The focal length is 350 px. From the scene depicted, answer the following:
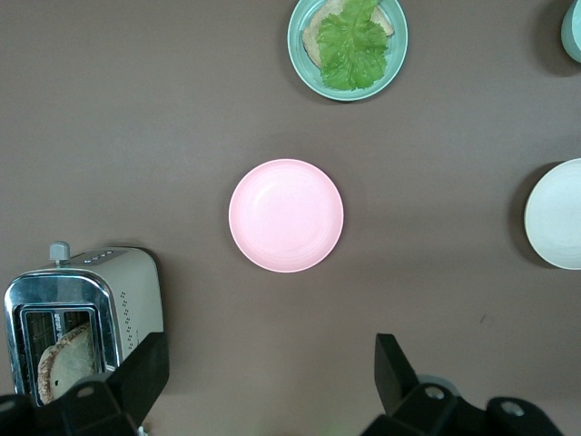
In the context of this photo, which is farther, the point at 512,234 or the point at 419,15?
the point at 512,234

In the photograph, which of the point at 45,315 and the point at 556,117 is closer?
the point at 45,315

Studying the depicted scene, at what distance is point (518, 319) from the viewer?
658 millimetres

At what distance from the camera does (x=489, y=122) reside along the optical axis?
2.016 feet

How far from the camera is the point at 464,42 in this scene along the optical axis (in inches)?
23.57

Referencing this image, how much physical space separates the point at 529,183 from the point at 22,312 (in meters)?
0.832

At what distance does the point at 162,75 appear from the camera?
1.981 ft

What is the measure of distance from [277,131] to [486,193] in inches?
15.36

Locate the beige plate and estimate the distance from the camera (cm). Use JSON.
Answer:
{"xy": [556, 213], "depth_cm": 61.6}

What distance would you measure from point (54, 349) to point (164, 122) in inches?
15.16

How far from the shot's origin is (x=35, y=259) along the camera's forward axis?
0.641 m

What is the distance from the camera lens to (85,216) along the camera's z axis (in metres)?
0.632

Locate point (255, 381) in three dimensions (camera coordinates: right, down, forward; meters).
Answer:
(-0.073, 0.307, 0.672)

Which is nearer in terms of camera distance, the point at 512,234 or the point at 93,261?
the point at 93,261

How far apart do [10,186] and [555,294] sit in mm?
1017

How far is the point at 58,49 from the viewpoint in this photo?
1.962 feet

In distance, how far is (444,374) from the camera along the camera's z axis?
0.671 meters

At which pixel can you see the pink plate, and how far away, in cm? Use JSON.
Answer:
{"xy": [286, 215], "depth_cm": 63.1}

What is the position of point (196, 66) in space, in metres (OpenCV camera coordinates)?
(-0.167, -0.267, 0.602)
